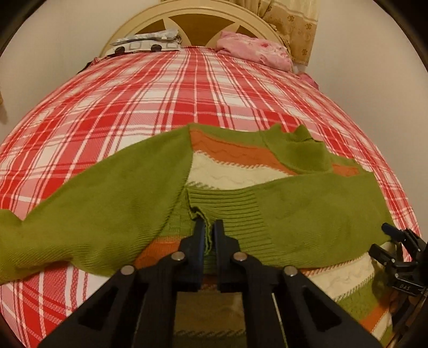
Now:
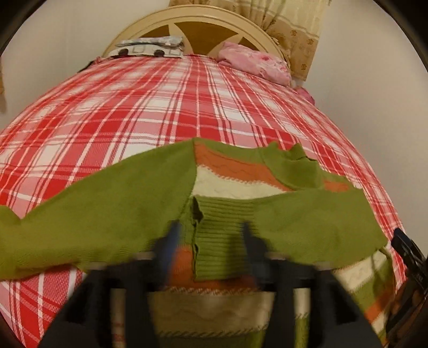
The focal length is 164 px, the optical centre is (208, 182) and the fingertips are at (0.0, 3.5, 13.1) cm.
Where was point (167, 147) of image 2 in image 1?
[162, 135]
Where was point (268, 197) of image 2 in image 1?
[271, 182]
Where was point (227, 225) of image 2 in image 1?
[226, 213]
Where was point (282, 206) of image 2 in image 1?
[288, 192]
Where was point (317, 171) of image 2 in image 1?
[324, 153]
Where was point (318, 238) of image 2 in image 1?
[327, 226]
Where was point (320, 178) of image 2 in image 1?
[327, 161]
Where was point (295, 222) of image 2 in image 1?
[303, 209]
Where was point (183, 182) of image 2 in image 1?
[178, 170]
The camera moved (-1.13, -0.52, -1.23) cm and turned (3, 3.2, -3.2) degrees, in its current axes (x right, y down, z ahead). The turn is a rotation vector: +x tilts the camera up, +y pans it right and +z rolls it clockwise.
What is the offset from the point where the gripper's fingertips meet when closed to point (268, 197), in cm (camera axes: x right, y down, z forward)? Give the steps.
In image 1: (271, 182)
Lens distortion: small
With the camera's turn undone = (271, 182) rotated by (-3, -3.2, 3.2) degrees = (260, 194)
Parallax in x = 260 - 268 = -8 px, too small to triangulate
Depth ≈ 17.6 cm
Right of the camera ≈ 6.7 cm
Down from the camera ≈ 1.7 cm
Offset = (right, down, depth) - fingertips = (6.7, 1.7, 17.6) - (0.0, 3.5, 13.1) = (6.7, -1.8, 4.5) cm
Would the fingertips close on that exact spot? no
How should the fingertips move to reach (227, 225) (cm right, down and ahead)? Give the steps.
In image 1: (226, 213)
Lens distortion: small
With the camera's turn undone = (226, 213) rotated by (-3, -3.2, 3.2) degrees = (215, 223)
Parallax in x = 215 - 227 = -12 px
Pixels from centre = 215 - 208 = 7 px
Depth = (focal length · move right - pixels from centre · move ahead) / parallax = (164 · (-1.13) - 7 · (-1.23)) / (-12) = (-185.32 - (-8.61)) / (-12) = -176.71 / (-12) = 14.7 cm
Right of the camera = (x - centre x) · depth / focal length = (227 - 208) · 14.7 / 164 = 1.7 cm
Down from the camera = (y - centre y) · depth / focal length = (225 - 182) · 14.7 / 164 = 3.9 cm
Offset = (right, down, depth) - fingertips = (1.7, 3.9, 14.7) - (0.0, 3.5, 13.1) = (1.7, 0.4, 1.6) cm
Would the fingertips close on that exact spot? maybe
